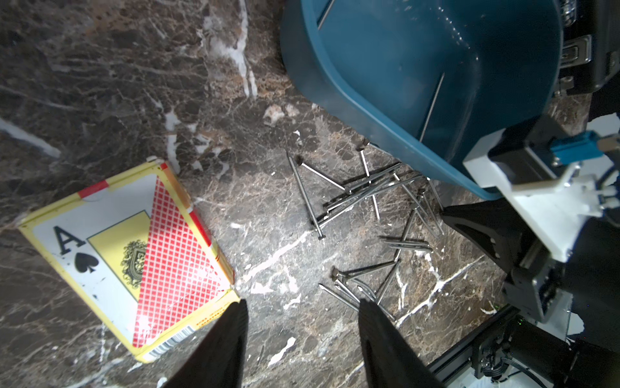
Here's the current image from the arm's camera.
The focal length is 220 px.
the storage box at (402,50) compared to point (179,122), nearer: point (179,122)
point (323,150) compared to point (155,89), nearer: point (155,89)
the card pack at (134,255) compared to point (257,48), nearer: card pack at (134,255)
point (159,148) compared to point (93,191), nearer: point (93,191)
camera-to-point (126,138) distance (m): 0.128
the storage box at (402,50) → point (155,89) length (m): 0.202
est. distance point (257,48) to the card pack at (134,255) (m): 0.144
point (93,191) to point (179,122) straight line (m): 0.056
